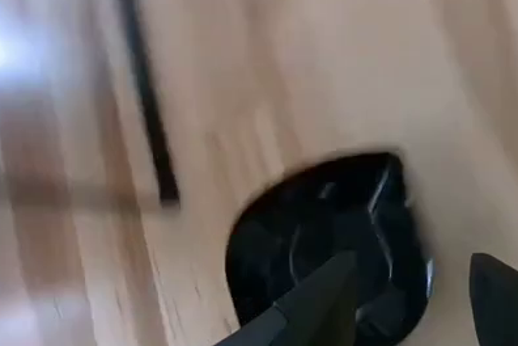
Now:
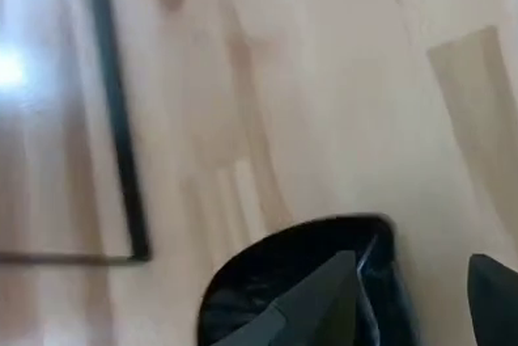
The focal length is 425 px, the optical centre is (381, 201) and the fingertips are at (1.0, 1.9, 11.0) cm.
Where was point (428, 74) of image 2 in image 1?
[432, 20]
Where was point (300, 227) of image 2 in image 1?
[316, 167]
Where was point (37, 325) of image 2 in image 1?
[79, 269]
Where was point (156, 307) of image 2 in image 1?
[186, 248]
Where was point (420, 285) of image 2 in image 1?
[429, 209]
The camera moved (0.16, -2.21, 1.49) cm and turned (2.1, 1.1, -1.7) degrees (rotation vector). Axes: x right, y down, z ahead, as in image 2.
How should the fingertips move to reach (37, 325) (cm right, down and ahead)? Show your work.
In image 1: (79, 269)
Lens distortion: small
Without the rotation = (79, 269) rotated by (-2.1, -1.1, 1.7) degrees = (62, 277)
Shift in y = 277 - 325 = -48 px
Pixels from centre = 277 - 201 = 76 px
Depth = (focal length * move down - pixels from centre * move ahead) / shift = (425 * (-2.21) - 76 * 1.49) / (-48) = (-939.25 - 113.24) / (-48) = -1052.49 / (-48) = 21.9 cm
Right of the camera ≈ -18.0 cm
Down from the camera ≈ 6.5 cm
From the fingertips = (right, down, depth) - fingertips = (-18.0, 6.5, 21.9) - (1.0, 1.9, 11.0) = (-19.0, 4.6, 10.9) cm
Would the fingertips close on that exact spot? no
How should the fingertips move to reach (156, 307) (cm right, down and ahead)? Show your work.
In image 1: (186, 248)
Lens distortion: small
Without the rotation = (186, 248) rotated by (-2.1, -1.1, 1.7) degrees = (174, 258)
Shift in y = 258 - 307 = -49 px
Pixels from centre = 258 - 201 = 57 px
Depth = (focal length * move down - pixels from centre * move ahead) / shift = (425 * (-2.21) - 57 * 1.49) / (-49) = (-939.25 - 84.93) / (-49) = -1024.18 / (-49) = 20.9 cm
Right of the camera = (x - centre x) * depth / focal length = (156 - 381) * 20.9 / 425 = -11.1 cm
Down from the camera = (y - centre y) * depth / focal length = (307 - 201) * 20.9 / 425 = 5.2 cm
From the fingertips = (right, down, depth) - fingertips = (-11.1, 5.2, 20.9) - (1.0, 1.9, 11.0) = (-12.1, 3.3, 9.9) cm
Would the fingertips close on that exact spot? no
